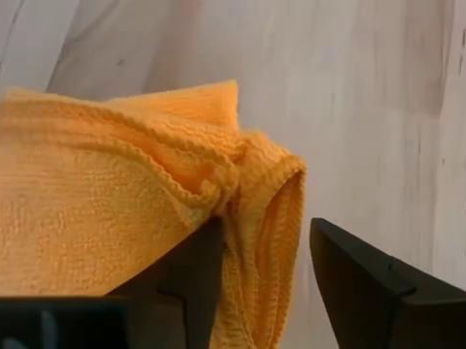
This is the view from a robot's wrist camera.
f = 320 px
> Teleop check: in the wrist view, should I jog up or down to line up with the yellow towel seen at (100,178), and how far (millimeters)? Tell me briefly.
Roughly 9 mm up.
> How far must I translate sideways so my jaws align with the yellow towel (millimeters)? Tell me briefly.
70 mm left, more or less.
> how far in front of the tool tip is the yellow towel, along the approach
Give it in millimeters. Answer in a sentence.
That'd be 27 mm.
